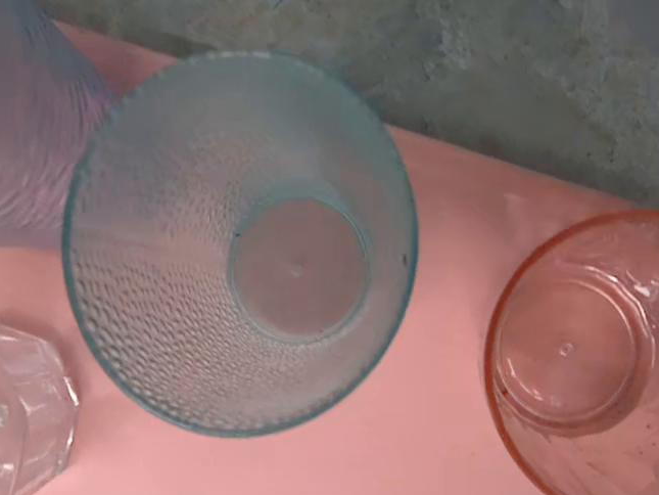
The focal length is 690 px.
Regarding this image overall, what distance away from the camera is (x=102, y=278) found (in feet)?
0.495

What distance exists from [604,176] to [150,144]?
6.94 inches

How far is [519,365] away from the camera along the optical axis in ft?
0.841

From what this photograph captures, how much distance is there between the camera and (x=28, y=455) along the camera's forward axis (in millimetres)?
226

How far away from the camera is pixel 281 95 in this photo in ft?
0.503

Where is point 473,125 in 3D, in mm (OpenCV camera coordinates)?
(52, -41, 267)

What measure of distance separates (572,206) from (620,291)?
0.107 ft

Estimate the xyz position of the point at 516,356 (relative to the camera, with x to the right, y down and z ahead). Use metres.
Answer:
(0.066, 0.038, 0.256)

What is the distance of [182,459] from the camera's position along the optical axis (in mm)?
260

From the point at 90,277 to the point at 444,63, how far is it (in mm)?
168

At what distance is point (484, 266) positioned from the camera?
0.855 feet

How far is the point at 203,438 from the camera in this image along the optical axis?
0.854ft

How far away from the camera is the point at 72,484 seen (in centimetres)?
26.0

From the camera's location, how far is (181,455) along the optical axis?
260 mm

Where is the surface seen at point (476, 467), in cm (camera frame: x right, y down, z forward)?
(5.2, 7.6, 25.5)
